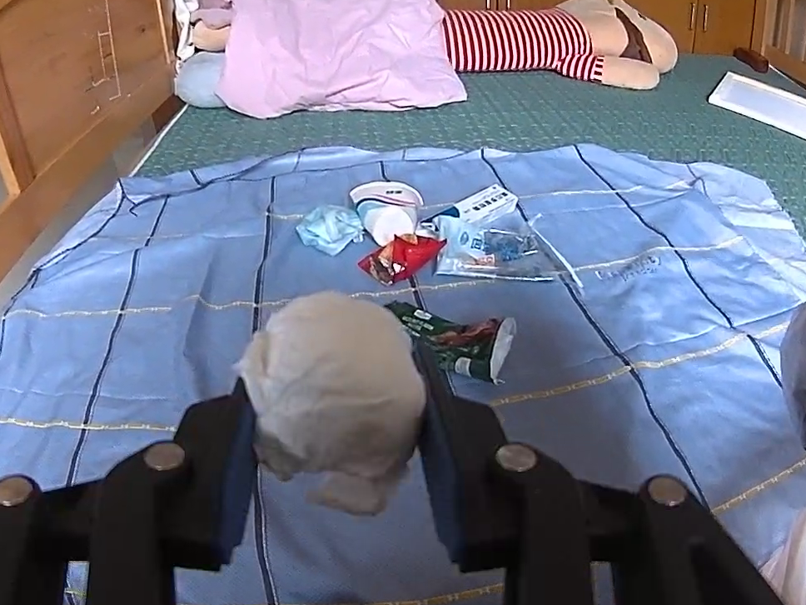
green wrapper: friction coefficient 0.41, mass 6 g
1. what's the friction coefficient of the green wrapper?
the green wrapper's friction coefficient is 0.41.
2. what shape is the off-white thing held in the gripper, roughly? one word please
round
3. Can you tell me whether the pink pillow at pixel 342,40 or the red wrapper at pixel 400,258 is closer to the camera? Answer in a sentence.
I'd say the red wrapper.
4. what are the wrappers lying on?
a blue sheet with dark and yellow lines
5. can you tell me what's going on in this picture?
a black gripper holds a crumpled off-white wad above a blue sheet scattered with wrappers and other bits of trash, with a pink pillow and a striped plush toy in the background.
